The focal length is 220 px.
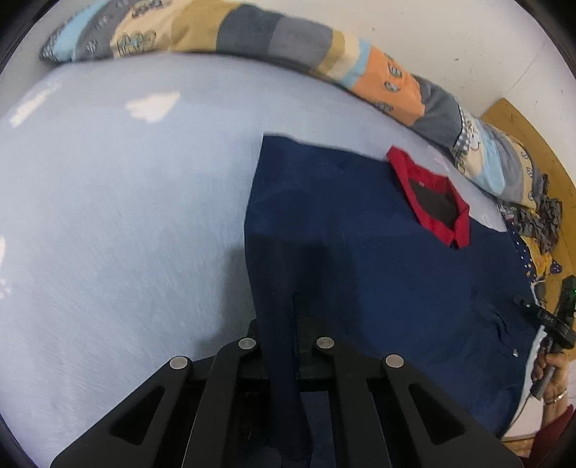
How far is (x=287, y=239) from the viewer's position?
0.459ft

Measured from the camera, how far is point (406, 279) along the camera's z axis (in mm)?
163

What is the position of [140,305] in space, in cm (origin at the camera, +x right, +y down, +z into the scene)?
(-8.5, 4.0, 10.2)

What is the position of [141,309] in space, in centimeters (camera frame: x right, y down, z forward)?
(-8.4, 4.2, 10.1)

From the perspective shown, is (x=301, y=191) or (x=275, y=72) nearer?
(x=301, y=191)

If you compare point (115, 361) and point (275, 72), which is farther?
point (275, 72)

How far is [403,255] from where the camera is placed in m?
0.176

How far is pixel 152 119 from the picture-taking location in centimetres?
18.5

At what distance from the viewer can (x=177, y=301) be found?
11.2 cm

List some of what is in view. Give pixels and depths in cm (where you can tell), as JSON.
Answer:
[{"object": "dark red sleeve", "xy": [555, 432]}, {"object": "navy garment", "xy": [360, 252], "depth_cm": 16.0}, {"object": "bed", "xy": [107, 216], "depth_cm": 12.0}, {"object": "long patchwork quilt", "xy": [251, 32]}]

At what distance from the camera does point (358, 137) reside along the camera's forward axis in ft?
0.987

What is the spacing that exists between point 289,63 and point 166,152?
0.375 meters

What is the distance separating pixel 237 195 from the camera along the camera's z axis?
16.5 centimetres

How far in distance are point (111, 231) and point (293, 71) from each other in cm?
46.6

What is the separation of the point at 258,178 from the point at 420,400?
0.166m

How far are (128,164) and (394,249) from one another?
0.241 meters

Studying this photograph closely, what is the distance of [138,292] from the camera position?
0.105m

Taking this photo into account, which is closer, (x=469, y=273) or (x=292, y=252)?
(x=292, y=252)
